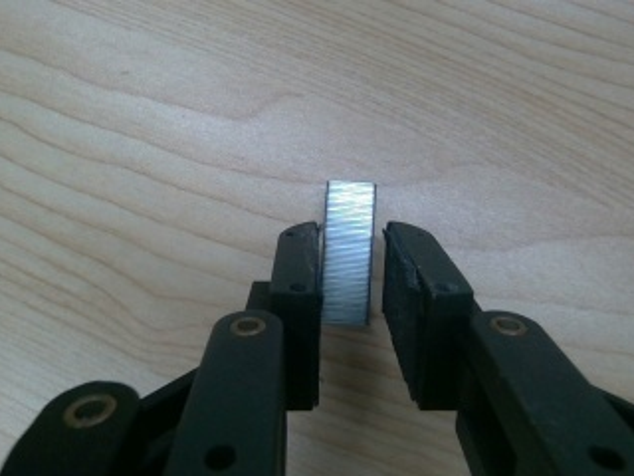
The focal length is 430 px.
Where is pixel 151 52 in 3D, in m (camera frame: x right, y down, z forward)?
(-0.048, -0.054, 0.126)

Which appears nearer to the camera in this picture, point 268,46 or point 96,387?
point 96,387

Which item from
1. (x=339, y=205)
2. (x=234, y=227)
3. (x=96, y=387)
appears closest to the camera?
(x=96, y=387)

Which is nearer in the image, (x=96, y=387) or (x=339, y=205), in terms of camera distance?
(x=96, y=387)

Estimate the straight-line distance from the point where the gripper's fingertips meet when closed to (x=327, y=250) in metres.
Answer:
0.02

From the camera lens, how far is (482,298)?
0.368 ft

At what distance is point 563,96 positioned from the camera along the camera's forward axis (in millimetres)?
117

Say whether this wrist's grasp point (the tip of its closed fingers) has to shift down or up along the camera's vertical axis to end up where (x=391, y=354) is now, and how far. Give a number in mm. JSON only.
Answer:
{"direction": "down", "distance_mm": 24}

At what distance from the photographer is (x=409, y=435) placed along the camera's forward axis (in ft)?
0.36

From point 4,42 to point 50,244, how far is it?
6.4 cm

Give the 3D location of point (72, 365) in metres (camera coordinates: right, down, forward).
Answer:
(-0.066, 0.035, 0.116)

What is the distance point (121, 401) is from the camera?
2.29 inches

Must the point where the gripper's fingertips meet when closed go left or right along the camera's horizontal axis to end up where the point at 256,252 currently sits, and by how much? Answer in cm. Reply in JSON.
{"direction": "left", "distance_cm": 2.5}

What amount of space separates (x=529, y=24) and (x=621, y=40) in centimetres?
2.5

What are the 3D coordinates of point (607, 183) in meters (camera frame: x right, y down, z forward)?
(0.077, -0.015, 0.114)

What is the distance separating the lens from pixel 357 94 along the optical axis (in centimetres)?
12.1

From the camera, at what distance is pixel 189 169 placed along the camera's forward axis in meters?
0.12

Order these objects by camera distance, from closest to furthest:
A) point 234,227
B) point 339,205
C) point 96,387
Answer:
1. point 96,387
2. point 339,205
3. point 234,227

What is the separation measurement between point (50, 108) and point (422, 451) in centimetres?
14.0

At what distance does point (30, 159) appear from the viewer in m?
0.12

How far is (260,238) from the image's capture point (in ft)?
0.38

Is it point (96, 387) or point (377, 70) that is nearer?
point (96, 387)

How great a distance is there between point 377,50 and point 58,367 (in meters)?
0.12

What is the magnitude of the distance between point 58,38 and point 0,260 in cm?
6.7

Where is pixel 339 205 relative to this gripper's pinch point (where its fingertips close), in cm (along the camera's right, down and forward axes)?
(-0.4, -1.4, -1.7)

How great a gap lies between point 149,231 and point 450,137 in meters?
0.09

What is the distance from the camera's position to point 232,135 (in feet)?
0.40
